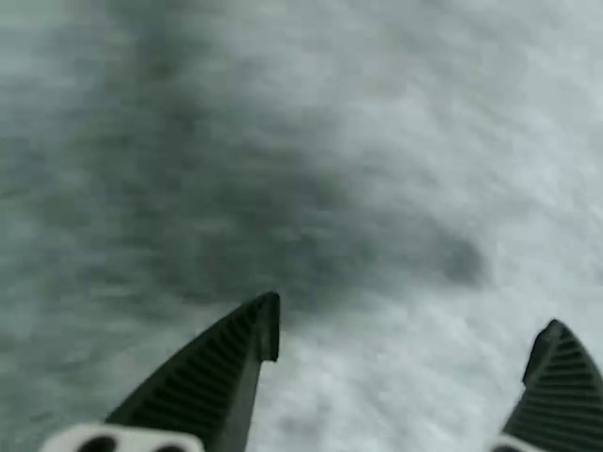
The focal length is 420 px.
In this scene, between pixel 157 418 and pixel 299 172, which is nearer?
pixel 157 418

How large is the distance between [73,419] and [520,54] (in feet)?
0.56

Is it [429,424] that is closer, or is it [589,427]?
[589,427]

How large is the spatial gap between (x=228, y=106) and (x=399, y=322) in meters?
0.08

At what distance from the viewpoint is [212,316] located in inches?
4.86

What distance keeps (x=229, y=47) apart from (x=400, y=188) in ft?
0.22

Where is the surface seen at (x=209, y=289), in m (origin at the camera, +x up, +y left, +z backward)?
(-0.018, 0.030, -0.123)

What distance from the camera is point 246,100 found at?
125mm

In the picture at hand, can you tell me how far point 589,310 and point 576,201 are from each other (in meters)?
0.04

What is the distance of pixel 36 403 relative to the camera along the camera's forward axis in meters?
0.12

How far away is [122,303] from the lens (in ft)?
0.39

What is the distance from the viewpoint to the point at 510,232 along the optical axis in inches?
5.40

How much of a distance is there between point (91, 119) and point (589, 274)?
16.1 cm

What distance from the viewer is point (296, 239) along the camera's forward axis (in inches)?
5.00

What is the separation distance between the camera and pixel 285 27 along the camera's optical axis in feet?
0.41

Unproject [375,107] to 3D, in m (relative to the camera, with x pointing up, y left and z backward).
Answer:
(0.036, -0.019, -0.130)

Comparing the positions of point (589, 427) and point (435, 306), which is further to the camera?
point (435, 306)

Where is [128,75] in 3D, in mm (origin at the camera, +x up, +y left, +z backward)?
(43, 52, -121)

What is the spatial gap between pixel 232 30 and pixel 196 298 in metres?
0.08

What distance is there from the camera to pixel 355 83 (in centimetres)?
12.9

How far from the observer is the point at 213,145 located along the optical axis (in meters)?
0.12
